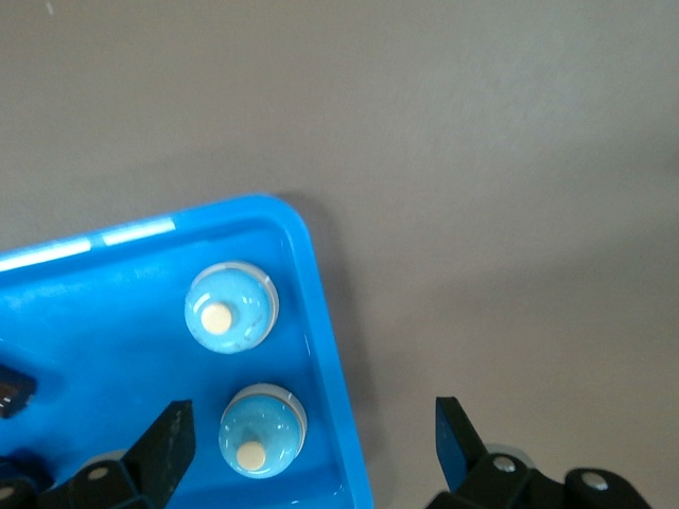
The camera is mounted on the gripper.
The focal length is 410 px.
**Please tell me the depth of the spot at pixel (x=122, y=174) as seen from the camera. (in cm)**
Approx. 29.5 cm.

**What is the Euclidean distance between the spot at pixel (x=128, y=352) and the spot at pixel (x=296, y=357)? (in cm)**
Approx. 12.8 cm.

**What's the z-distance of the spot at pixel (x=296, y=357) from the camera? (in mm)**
Approx. 303 mm.

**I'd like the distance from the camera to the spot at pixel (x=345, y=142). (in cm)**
Approx. 28.4 cm.

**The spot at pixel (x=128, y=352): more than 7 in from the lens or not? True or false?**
True.

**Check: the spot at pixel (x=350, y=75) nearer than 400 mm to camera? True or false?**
True.

